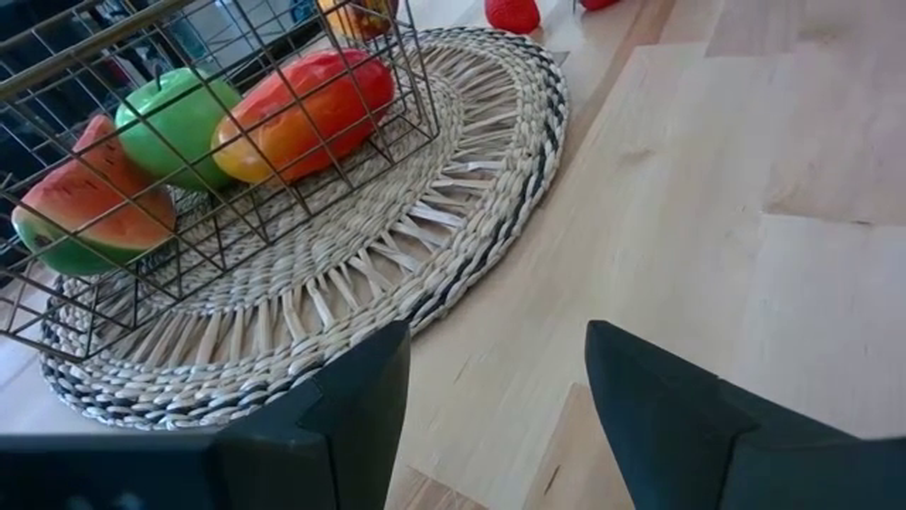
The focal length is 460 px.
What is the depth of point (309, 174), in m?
0.297
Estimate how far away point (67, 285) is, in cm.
29.5
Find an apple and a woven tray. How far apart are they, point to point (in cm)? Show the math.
Apple: pixel (187, 121), depth ≈ 27.7 cm
Woven tray: pixel (385, 259), depth ≈ 22.1 cm
Difference across the image ≈ 15.5 cm
Depth difference = 27.7 − 22.1 = 5.6 cm
Total distance = √(difference across the image² + depth difference²) = √(15.5² + 5.6²) = 16.5 cm
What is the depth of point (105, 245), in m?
0.240
